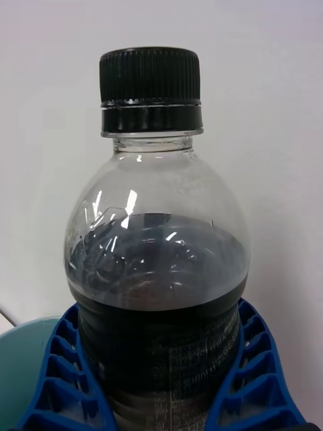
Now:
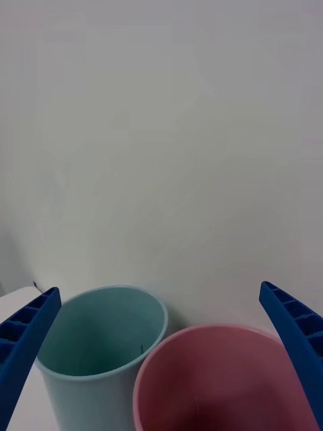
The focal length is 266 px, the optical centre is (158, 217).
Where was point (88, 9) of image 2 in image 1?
out of view
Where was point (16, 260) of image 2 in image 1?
out of view
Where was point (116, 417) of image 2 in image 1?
out of view
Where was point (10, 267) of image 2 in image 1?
out of view
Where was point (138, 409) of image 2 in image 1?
out of view
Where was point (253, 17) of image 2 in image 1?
out of view
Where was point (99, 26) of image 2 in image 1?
out of view
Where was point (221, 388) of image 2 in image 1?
out of view
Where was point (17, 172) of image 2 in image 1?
out of view
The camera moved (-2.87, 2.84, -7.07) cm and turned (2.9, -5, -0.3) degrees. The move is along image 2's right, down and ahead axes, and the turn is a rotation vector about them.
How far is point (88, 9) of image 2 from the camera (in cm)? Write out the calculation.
Same point in image 1: out of view, so can't triangulate
Estimated depth ~ 33.8 cm
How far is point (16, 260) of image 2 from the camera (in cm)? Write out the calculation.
Same point in image 1: out of view, so can't triangulate
Estimated depth ~ 95.4 cm
